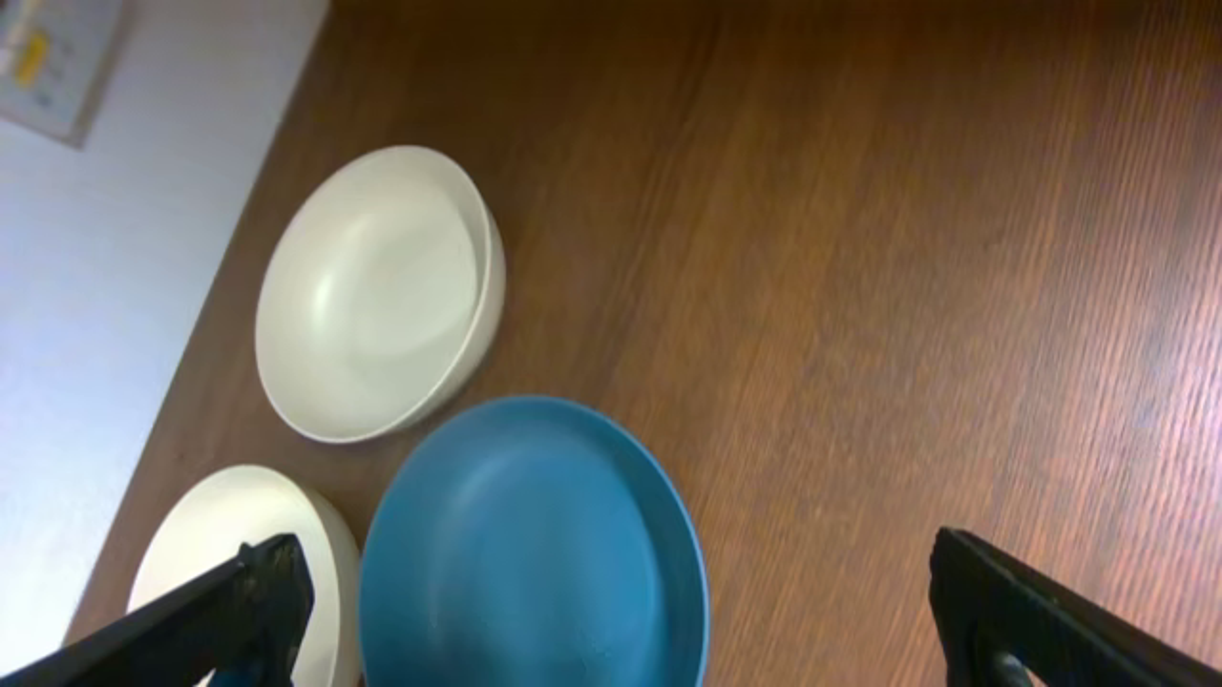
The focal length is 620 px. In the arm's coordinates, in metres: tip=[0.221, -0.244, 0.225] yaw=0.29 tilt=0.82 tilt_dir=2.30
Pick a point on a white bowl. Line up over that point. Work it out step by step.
White bowl: at (384, 283)
Where the gripper would land: (808, 543)
Error right in the picture ≈ -0.289 m
Error up in the picture ≈ 0.182 m
Picture right, in the arm's axes = (cos(yaw), sin(yaw)) = (cos(0.29), sin(0.29)) = (0.958, 0.286)
Picture up, in the arm's axes = (-sin(yaw), cos(yaw)) = (-0.286, 0.958)
Move = error right * picture right + error up * picture up = -0.289 * (0.958, 0.286) + 0.182 * (-0.286, 0.958) = (-0.329, 0.092) m
Goal = tip + move = (0.221, -0.244) + (-0.329, 0.092) = (-0.108, -0.152) m
Distance to move = sqrt((-0.329)^2 + 0.092^2) = 0.342 m
Lined up before moving (within 0.02 m)? 0.342 >= 0.02, so no
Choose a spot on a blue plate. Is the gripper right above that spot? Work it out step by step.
Blue plate: at (537, 584)
Where the gripper would land: (808, 543)
Error right in the picture ≈ -0.148 m
Error up in the picture ≈ -0.024 m
Picture right, in the arm's axes = (cos(yaw), sin(yaw)) = (cos(0.29), sin(0.29)) = (0.958, 0.286)
Picture up, in the arm's axes = (-sin(yaw), cos(yaw)) = (-0.286, 0.958)
Move = error right * picture right + error up * picture up = -0.148 * (0.958, 0.286) + (-0.024) * (-0.286, 0.958) = (-0.135, -0.065) m
Goal = tip + move = (0.221, -0.244) + (-0.135, -0.065) = (0.086, -0.309) m
Distance to move = sqrt((-0.135)^2 + (-0.065)^2) = 0.150 m
Lined up (within 0.02 m)? 0.150 >= 0.02, so no
